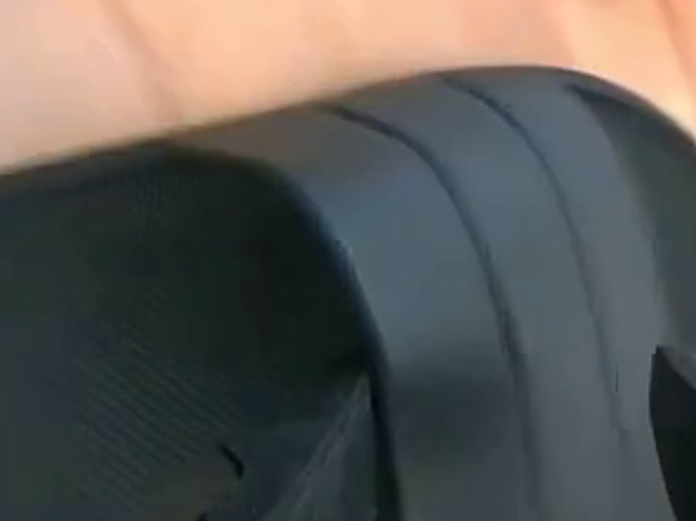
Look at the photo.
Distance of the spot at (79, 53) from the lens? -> roughly 14.0cm
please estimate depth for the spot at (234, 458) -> roughly 7.6cm
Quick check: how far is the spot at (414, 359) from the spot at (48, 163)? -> roughly 7.2cm
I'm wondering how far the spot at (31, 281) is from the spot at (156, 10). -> roughly 5.2cm
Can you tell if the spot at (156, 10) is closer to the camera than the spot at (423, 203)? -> nope
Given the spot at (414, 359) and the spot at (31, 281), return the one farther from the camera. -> the spot at (31, 281)
